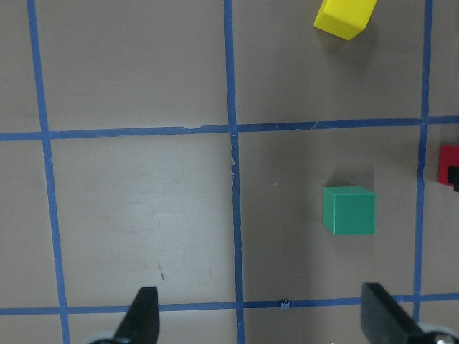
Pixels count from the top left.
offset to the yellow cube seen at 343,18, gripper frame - right: 107 mm, then up: 202 mm, then forward: 216 mm
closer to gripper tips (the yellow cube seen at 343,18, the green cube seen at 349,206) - the green cube
